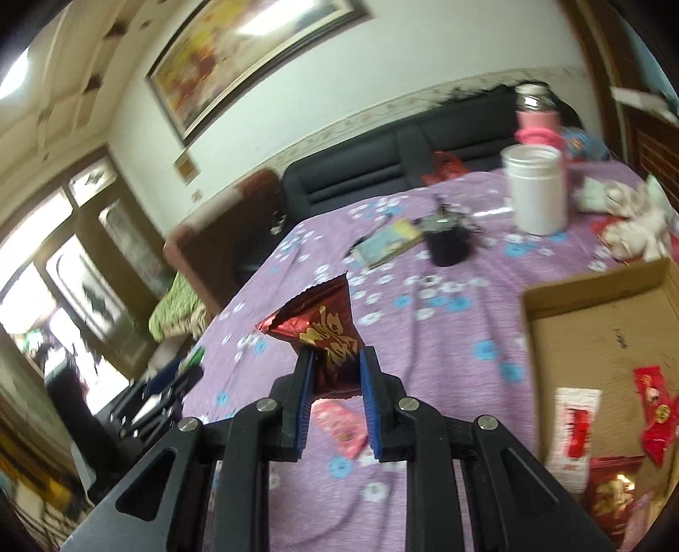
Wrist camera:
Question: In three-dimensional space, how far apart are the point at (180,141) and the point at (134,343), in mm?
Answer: 2267 mm

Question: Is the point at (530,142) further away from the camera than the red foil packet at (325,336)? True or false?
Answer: true

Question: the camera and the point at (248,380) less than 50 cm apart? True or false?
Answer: true

